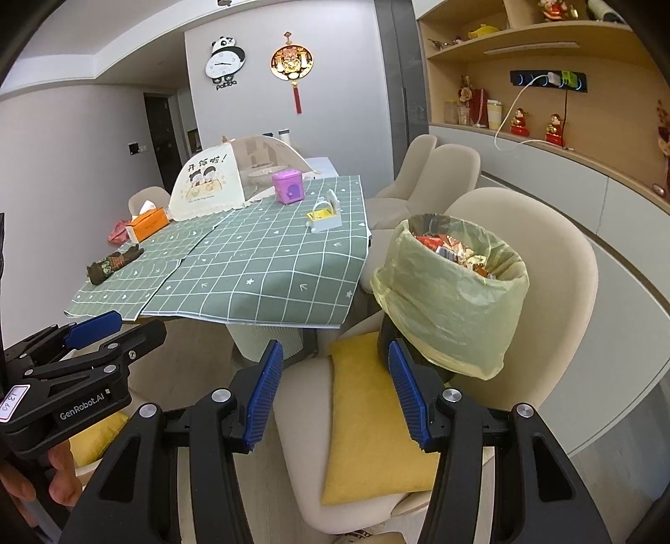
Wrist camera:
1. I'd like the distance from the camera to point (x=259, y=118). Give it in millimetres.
1957 millimetres.
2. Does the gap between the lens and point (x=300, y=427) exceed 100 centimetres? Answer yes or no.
No.
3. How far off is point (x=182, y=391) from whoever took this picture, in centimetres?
111.7 centimetres.
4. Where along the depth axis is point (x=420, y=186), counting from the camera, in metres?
1.154 metres.
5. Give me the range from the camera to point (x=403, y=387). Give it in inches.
3.8 inches.
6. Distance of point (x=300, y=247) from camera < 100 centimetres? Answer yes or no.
Yes.
